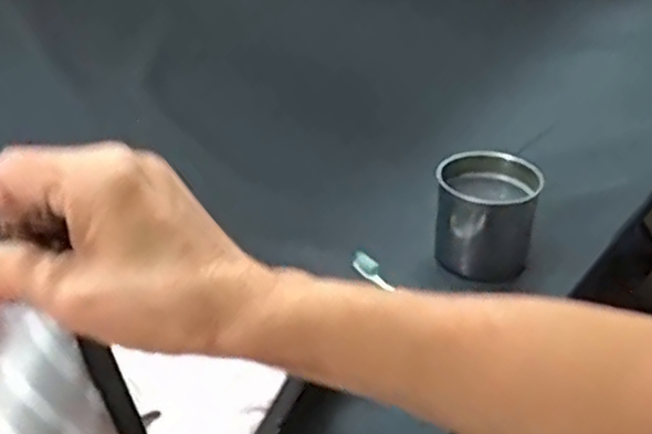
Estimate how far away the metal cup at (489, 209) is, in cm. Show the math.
Opposite edges: (489, 151), (489, 283)
Real size ≈ 13.6 cm
Size in pixels = 283 − 151 = 132 px
Focal length ≈ 780 px
Distance from the camera = focal length × real size ÷ size in pixels = 780 × 13.6 ÷ 132 = 80.4 cm
